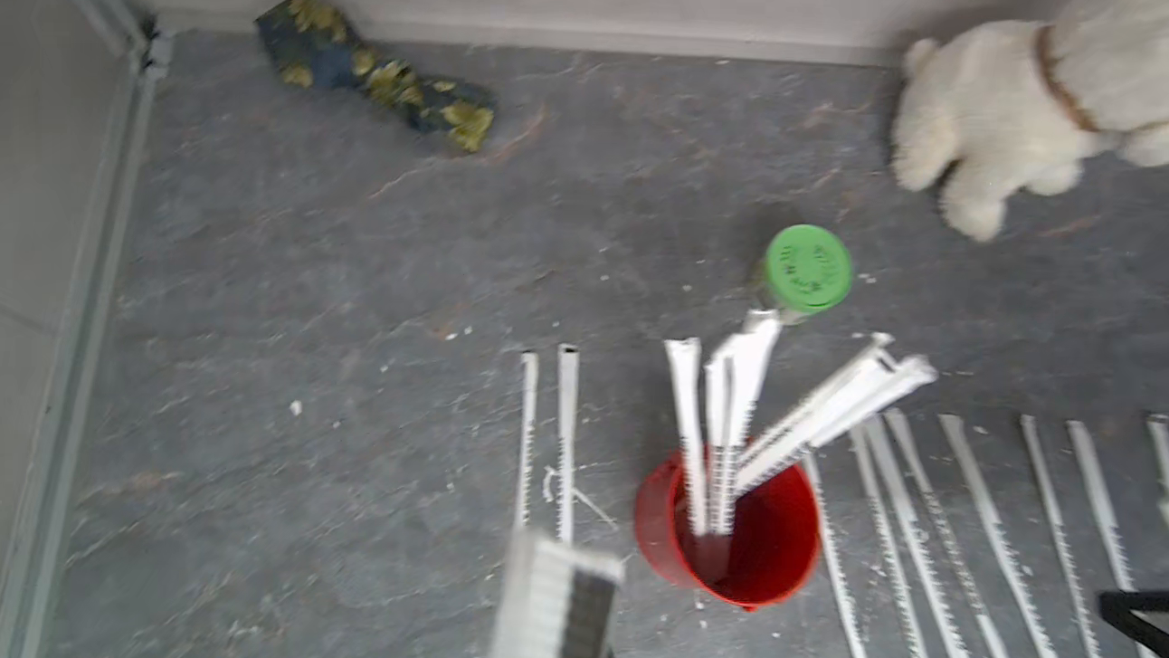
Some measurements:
[request] How broad is the green-lidded jar at (807, 262) (inches)?
[reply] 3.0 in
[request] What's the camera depth reading for the green-lidded jar at (807, 262) (inches)?
[reply] 19.2 in
